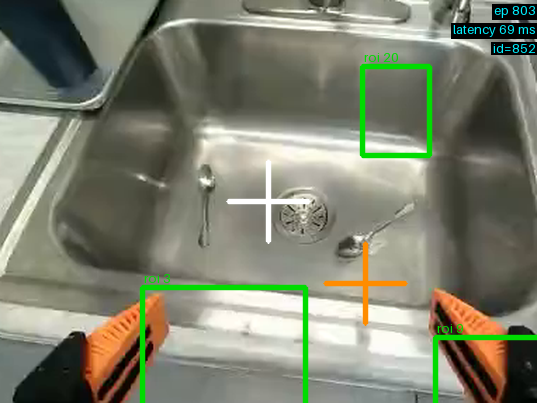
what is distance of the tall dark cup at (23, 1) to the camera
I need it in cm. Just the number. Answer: 36
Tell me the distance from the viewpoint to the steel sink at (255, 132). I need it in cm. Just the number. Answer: 65
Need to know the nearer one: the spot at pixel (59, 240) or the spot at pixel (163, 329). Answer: spot at pixel (163, 329)
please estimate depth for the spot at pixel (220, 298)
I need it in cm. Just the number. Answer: 33
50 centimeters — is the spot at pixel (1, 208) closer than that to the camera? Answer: yes
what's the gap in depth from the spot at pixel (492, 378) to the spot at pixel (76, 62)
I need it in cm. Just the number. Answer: 32
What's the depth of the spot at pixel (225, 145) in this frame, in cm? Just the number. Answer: 66
